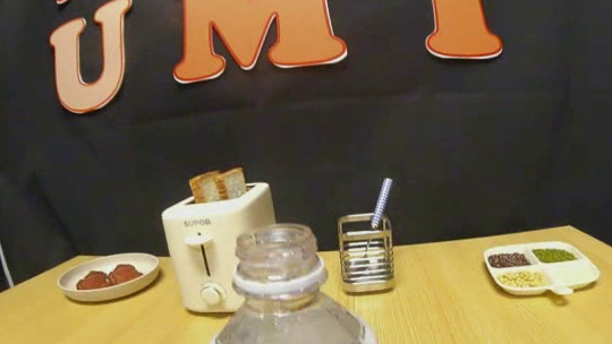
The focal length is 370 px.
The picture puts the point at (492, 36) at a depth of 58 centimeters.
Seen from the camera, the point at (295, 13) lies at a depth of 64 centimeters.
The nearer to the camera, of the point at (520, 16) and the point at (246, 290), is the point at (246, 290).
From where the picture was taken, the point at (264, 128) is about 67 centimeters away.
